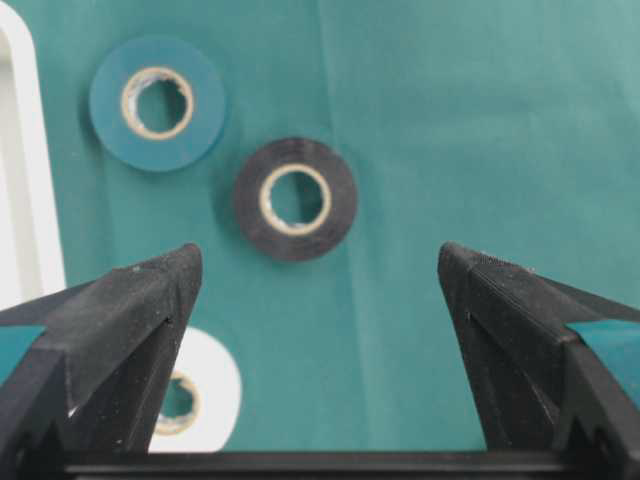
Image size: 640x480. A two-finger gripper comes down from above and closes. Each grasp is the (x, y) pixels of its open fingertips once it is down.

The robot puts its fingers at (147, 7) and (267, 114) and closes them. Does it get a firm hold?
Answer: No

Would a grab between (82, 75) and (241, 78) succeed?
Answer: Yes

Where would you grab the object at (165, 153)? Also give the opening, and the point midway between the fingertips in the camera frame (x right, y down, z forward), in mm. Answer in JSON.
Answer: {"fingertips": [[118, 174], [207, 39]], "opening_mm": 90, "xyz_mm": [-83, -71, 355]}

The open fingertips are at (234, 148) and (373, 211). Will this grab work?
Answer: Yes

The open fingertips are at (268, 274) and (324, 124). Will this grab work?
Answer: Yes

